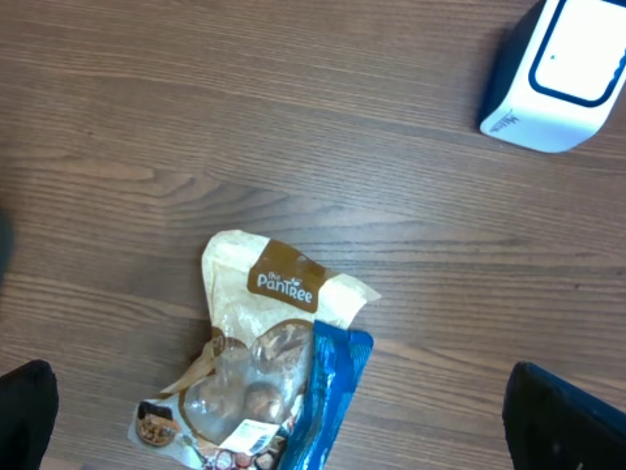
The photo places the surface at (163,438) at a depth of 31.6 centimetres.
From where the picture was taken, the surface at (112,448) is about 37.7 centimetres away.
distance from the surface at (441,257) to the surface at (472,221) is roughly 4.9 centimetres
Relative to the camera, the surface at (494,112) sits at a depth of 40.2 centimetres.
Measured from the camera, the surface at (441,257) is 42.6 centimetres away.
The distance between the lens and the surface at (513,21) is 45.4 centimetres.
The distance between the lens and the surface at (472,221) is 43.3 centimetres.
